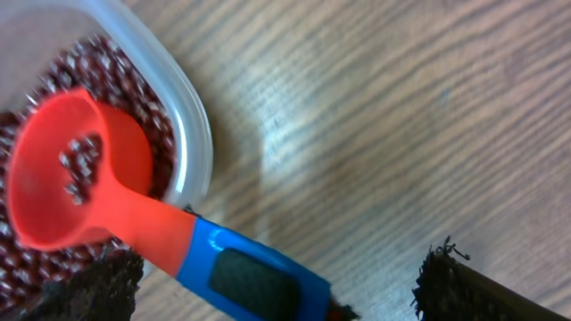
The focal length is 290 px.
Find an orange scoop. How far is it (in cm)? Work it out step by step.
Position in the image: (56, 224)
Endpoints: (93, 240), (118, 111)
Span in pixels = √((118 − 93)² + (240 − 111)²) = 131 px
Actual span ≈ 5.9 cm
Depth = focal length × actual span / span in pixels = 290 × 5.9 / 131 = 13.1 cm
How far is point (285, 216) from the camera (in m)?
0.169
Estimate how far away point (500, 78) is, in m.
0.157
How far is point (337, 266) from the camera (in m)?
0.168
